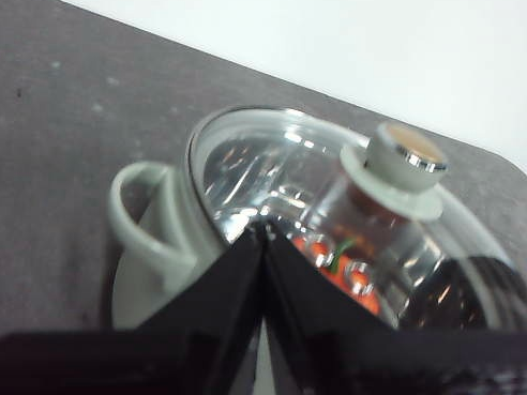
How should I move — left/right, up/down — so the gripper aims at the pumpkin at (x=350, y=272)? Getting the TCP in line with the pumpkin at (x=350, y=272) takes 2.5 in to the right and 5.5 in down.
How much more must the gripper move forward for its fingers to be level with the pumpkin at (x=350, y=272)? Only counting the approach direction, the pumpkin at (x=350, y=272) is forward of the fingertip plane by 7.0 in.
